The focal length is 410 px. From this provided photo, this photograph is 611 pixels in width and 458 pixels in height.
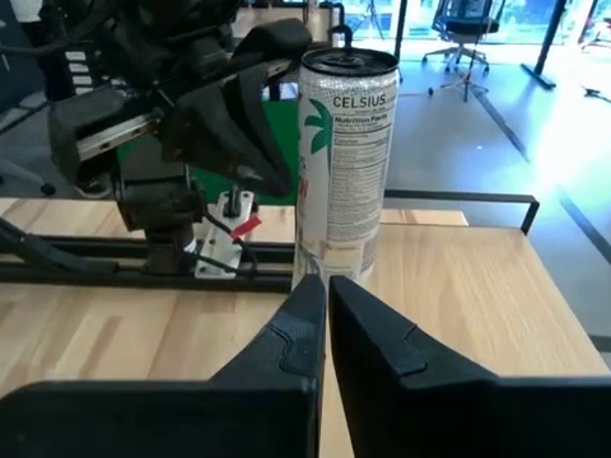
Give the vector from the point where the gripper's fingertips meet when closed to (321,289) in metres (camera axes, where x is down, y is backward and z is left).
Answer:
(-0.004, 0.015, 0.004)

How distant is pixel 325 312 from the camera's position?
8.4cm

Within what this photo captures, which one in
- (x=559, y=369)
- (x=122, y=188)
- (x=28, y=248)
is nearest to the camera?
(x=559, y=369)

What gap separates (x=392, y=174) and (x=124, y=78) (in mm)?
2329

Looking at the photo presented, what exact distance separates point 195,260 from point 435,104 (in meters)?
3.359

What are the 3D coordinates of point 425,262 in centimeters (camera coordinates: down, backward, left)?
(2.7, -33.1, -9.5)

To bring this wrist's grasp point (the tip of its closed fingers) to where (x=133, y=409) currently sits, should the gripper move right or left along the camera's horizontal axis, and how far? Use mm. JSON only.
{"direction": "left", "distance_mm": 22}

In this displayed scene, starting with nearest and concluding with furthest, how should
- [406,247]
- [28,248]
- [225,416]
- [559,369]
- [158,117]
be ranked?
[225,416] → [158,117] → [559,369] → [406,247] → [28,248]

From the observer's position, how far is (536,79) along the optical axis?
4.013 m

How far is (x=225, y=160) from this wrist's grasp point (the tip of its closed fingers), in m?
0.159

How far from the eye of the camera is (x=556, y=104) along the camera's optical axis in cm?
349.5

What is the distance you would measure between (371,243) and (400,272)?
0.172ft

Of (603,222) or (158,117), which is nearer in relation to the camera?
(158,117)

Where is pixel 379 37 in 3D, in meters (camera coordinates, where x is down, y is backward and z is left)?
(-1.900, -4.108, -0.736)

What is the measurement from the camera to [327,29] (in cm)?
164.7

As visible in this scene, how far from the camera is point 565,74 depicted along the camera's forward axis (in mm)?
4031

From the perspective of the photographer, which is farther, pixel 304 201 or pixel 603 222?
pixel 603 222

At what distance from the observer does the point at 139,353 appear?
431mm

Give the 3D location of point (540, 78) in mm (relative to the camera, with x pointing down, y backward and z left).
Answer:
(-1436, -3965, -2234)

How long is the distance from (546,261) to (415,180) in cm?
83.3

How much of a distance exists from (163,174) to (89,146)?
23.0 centimetres

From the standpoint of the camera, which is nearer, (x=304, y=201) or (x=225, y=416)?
(x=225, y=416)

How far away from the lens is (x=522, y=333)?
275 millimetres

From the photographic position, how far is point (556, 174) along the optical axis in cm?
249.8

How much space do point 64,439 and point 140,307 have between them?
485mm

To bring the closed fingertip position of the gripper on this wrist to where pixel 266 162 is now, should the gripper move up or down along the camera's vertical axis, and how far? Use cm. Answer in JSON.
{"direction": "up", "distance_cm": 5.8}

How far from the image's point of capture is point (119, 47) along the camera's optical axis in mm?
235
